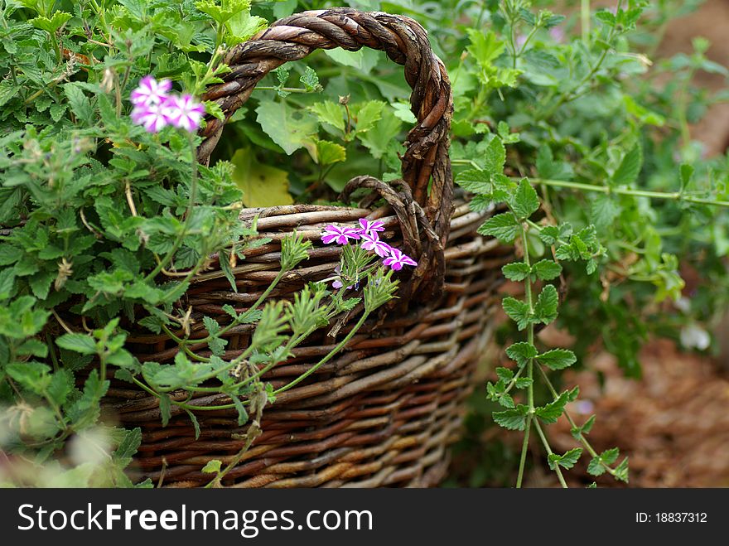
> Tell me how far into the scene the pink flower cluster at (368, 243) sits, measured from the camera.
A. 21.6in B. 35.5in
A.
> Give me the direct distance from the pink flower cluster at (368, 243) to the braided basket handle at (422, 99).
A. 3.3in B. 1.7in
A.
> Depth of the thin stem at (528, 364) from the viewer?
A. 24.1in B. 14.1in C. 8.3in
A.
